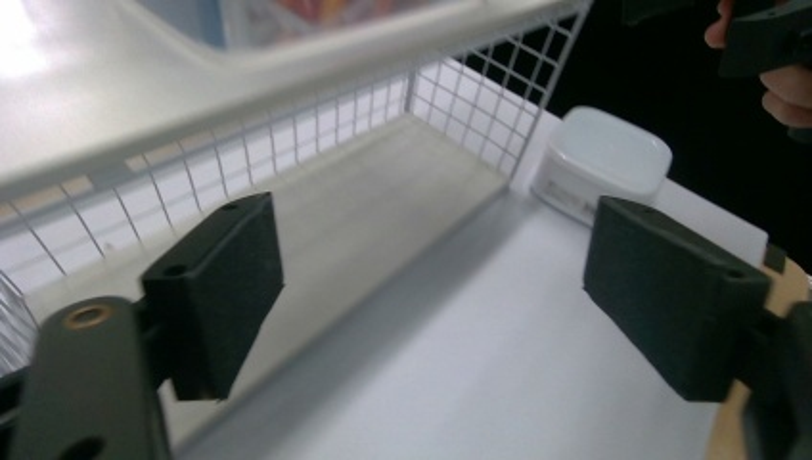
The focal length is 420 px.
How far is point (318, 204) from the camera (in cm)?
37.3
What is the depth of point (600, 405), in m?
0.30
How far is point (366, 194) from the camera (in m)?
0.39
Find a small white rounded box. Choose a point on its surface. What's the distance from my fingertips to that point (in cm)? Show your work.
Where the fingertips would meet: pixel (443, 237), depth ~ 11.2 cm
Small white rounded box: pixel (608, 158), depth ~ 40.8 cm
Ahead = object depth - fingertip depth = 40.8 - 11.2 = 29.6 cm
Right of the fingertips ~ 18.9 cm
Down from the fingertips ~ -7.3 cm
Total distance = sqrt(ahead**2 + right**2 + down**2) = sqrt(29.6**2 + 18.9**2 + (-7.3)**2) = 35.9 cm
